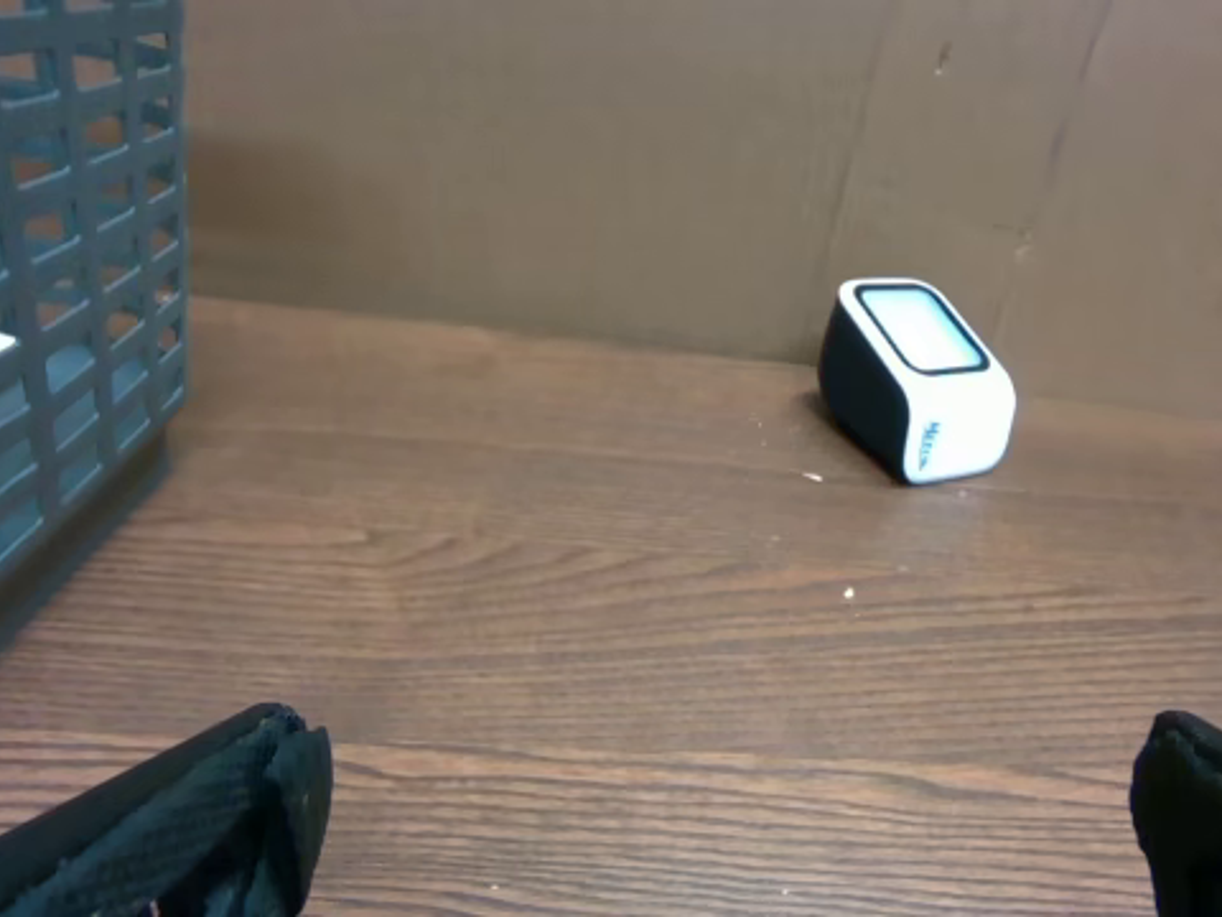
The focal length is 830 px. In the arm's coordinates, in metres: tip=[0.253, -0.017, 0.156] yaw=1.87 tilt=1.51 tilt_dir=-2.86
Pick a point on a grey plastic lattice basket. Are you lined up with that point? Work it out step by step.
Grey plastic lattice basket: pixel (47, 304)
Going straight down, the gripper lands: below the picture
Offset right in the picture ≈ -0.217 m
Offset up in the picture ≈ 0.200 m
Picture right, in the arm's axes = (cos(yaw), sin(yaw)) = (cos(1.87), sin(1.87)) = (-0.295, 0.956)
Picture up, in the arm's axes = (-sin(yaw), cos(yaw)) = (-0.956, -0.295)
Move = offset right * picture right + offset up * picture up = -0.217 * (-0.295, 0.956) + 0.200 * (-0.956, -0.295) = (-0.127, -0.266) m
Target = tip + move = (0.253, -0.017) + (-0.127, -0.266) = (0.126, -0.283) m
Length of the move = sqrt((-0.127)^2 + (-0.266)^2) = 0.295 m
Lined up (within 0.02 m)? 0.295 >= 0.02, so no
